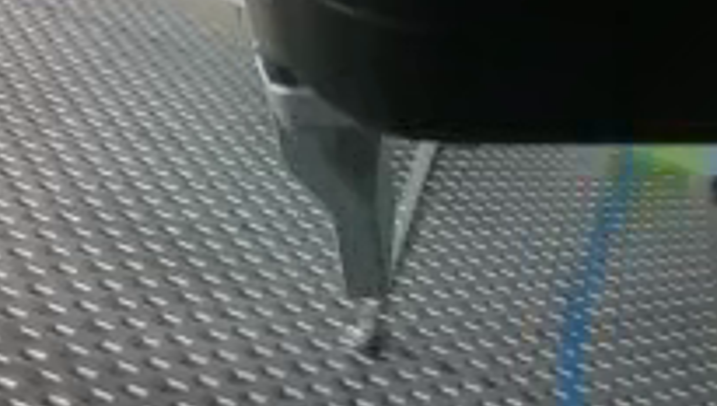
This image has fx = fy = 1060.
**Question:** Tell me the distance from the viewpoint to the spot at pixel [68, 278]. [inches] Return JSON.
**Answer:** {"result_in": 18.4}

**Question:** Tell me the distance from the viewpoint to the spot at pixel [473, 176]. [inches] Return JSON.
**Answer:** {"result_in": 26.9}

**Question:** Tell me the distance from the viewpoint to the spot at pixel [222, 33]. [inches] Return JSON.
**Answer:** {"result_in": 31.1}

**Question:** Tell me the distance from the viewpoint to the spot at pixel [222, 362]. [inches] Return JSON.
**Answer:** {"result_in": 17.4}

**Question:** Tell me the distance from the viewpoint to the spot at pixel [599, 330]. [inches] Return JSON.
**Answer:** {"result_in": 21.4}

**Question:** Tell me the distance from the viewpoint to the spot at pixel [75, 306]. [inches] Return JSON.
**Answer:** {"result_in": 17.8}

